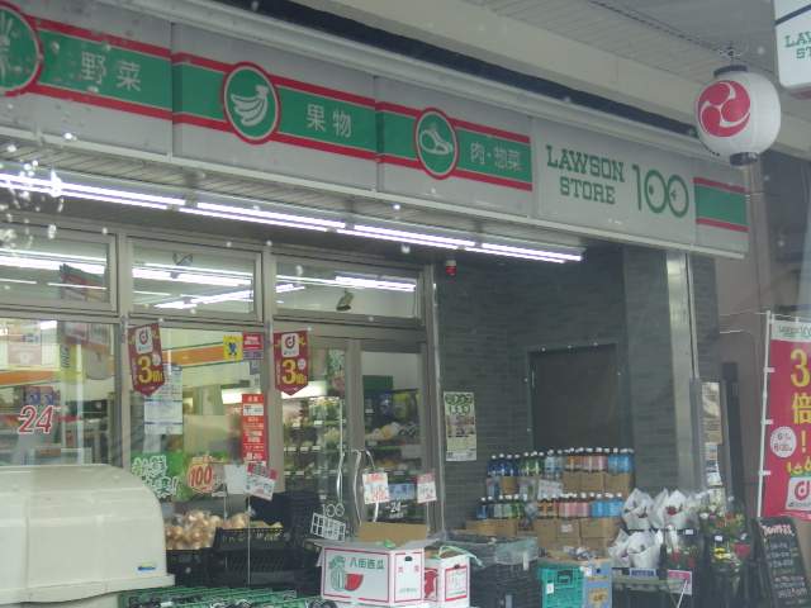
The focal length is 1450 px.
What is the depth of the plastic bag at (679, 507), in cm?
957.7
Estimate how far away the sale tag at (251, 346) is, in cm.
959.7
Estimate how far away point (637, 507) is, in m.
9.695
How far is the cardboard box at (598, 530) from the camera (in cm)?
1018.2
